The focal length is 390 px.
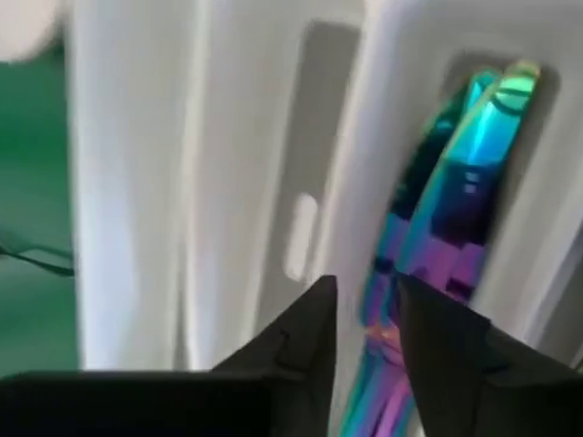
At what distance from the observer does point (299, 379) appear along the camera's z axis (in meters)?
0.05

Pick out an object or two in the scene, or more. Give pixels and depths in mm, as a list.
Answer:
- knives [457, 208]: 123 mm

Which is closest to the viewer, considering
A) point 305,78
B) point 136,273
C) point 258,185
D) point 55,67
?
point 305,78

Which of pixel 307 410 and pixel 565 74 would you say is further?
pixel 565 74

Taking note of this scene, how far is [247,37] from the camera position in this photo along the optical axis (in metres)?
0.17

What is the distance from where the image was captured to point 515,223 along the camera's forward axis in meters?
0.12

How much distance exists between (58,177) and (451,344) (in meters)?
0.30

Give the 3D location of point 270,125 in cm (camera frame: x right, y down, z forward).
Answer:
(-0.9, -4.1, 17.7)

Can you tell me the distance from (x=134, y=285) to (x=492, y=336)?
0.652ft

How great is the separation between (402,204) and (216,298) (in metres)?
0.11

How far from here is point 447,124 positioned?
0.414 feet

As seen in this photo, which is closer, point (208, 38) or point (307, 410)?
point (307, 410)

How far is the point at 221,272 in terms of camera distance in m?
0.20

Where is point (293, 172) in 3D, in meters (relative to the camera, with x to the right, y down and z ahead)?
(0.001, -0.020, 0.177)

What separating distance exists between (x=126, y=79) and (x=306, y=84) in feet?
0.26

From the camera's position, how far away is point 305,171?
6.83 inches

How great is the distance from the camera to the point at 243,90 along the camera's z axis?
17.9 cm

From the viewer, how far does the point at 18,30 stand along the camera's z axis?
256 mm
